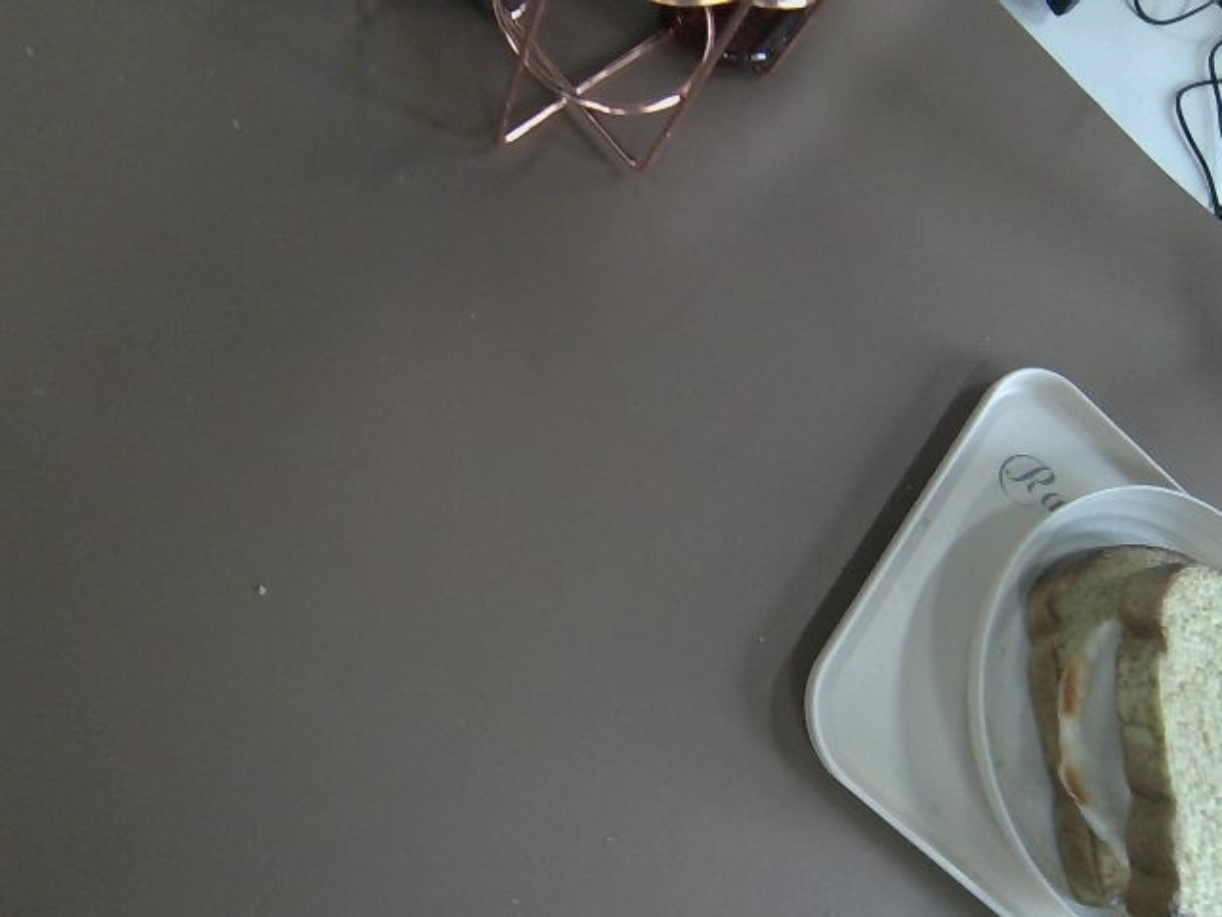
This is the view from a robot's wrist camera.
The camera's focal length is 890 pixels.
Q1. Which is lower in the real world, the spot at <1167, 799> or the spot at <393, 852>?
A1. The spot at <393, 852> is lower.

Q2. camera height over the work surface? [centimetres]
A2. The camera is at 35.6cm.

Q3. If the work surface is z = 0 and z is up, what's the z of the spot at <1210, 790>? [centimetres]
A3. It's 5.4cm up.

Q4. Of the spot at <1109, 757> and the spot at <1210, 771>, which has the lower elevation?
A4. It's the spot at <1109, 757>.

